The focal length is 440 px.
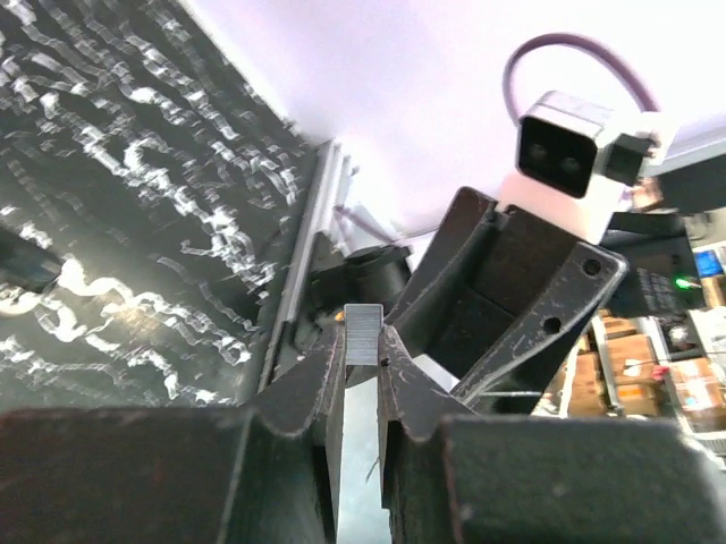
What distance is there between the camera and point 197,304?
18.11 inches

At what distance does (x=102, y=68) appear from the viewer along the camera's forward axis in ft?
1.430

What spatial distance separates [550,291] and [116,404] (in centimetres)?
34.6

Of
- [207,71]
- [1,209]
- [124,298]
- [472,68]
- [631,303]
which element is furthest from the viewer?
[472,68]

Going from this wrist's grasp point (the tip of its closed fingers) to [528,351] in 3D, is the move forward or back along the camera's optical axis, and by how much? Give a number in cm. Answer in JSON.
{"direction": "forward", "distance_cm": 5.0}

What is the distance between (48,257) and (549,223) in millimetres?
319

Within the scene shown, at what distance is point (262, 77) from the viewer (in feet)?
2.203

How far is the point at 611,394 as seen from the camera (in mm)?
3346

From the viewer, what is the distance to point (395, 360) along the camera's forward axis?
0.107 m

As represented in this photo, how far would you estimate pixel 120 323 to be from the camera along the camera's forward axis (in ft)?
1.261

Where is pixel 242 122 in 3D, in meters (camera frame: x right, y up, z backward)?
(-0.166, 0.208, -0.599)

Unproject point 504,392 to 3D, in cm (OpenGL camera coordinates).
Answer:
(6.8, -5.7, -21.4)

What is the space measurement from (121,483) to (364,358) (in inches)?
4.79

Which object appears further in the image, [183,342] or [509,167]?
[509,167]

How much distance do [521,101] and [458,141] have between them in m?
0.125

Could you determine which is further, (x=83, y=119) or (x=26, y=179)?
(x=83, y=119)

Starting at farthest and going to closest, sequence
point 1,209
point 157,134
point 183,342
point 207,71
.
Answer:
point 207,71, point 157,134, point 183,342, point 1,209

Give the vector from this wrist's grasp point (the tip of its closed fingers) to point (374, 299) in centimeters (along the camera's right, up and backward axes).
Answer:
(1.5, -1.0, -40.0)

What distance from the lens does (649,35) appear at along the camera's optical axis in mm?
603

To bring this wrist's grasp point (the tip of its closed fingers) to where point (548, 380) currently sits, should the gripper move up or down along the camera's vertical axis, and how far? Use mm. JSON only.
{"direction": "down", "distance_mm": 34}

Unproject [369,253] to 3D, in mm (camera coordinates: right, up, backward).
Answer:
(6, 28, -546)

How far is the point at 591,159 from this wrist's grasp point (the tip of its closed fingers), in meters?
0.147

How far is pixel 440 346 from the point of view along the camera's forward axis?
0.861ft

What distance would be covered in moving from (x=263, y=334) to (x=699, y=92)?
725 mm

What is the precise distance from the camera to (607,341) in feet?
11.700

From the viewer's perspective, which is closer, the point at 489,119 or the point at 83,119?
the point at 83,119

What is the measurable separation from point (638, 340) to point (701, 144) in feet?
10.686
